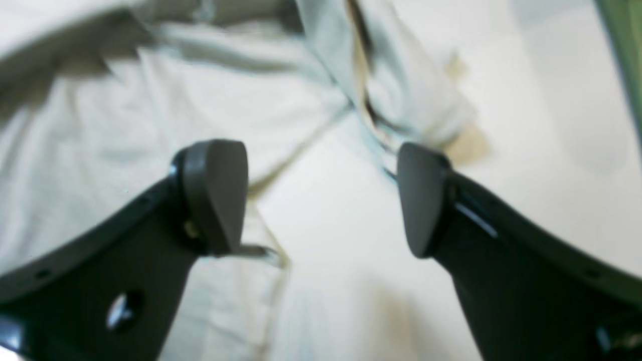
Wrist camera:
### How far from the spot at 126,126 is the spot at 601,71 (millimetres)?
About 449 millimeters.

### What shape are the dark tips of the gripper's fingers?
They are roughly rectangular pads with rounded corners.

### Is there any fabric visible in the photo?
Yes, there is light-coloured fabric in view.

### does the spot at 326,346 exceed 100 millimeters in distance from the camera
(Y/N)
Y.

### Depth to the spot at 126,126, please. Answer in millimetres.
About 240 millimeters.

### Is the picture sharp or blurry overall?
Blurry overall

